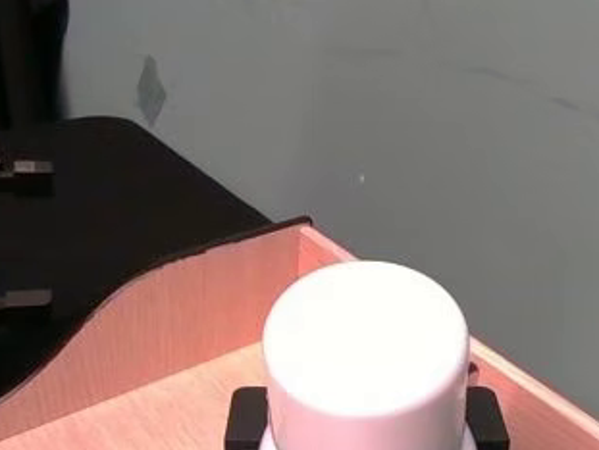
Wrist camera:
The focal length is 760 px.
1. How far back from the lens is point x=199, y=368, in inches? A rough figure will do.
13 inches
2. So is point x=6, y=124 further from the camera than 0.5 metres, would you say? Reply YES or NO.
YES
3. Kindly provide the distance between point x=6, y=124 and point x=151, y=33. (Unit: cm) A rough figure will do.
30 centimetres
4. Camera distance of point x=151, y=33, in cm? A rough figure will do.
75 centimetres
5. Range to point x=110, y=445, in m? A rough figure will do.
0.29 metres
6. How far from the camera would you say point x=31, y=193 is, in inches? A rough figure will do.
15 inches
